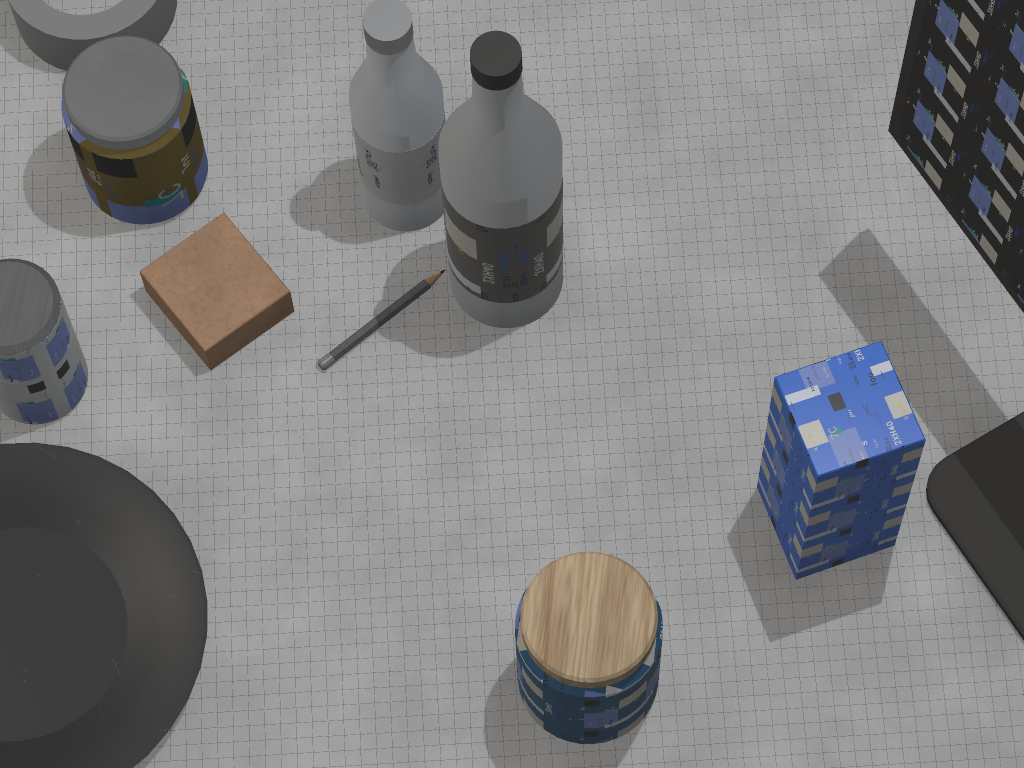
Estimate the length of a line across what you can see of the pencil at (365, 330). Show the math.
True span: about 10.7 cm
Opposite edges: (319, 366), (444, 270)
Span in the image = sqrt((444 - 319)^2 + (366 - 270)^2) = 158 px
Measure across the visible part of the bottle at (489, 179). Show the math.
True span: about 7.4 cm
Opposite edges: (441, 181), (562, 177)
Span in the image = sqrt((562 - 441)^2 + (181 - 177)^2) = 121 px
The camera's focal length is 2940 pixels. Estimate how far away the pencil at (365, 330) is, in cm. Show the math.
Distance = focal length * true span / span in the image = 2940 * 10.7 / 158 = 199.1 cm
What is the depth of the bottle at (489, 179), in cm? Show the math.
Distance = focal length * true span / span in the image = 2940 * 7.4 / 121 = 179.8 cm
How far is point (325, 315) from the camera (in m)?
1.956
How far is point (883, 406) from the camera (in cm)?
172.6
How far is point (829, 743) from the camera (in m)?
1.834
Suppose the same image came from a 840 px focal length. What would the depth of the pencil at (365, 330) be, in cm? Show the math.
Distance = focal length * true span / span in the image = 840 * 10.7 / 158 = 56.9 cm
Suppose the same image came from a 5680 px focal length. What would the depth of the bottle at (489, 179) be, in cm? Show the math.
Distance = focal length * true span / span in the image = 5680 * 7.4 / 121 = 347.4 cm
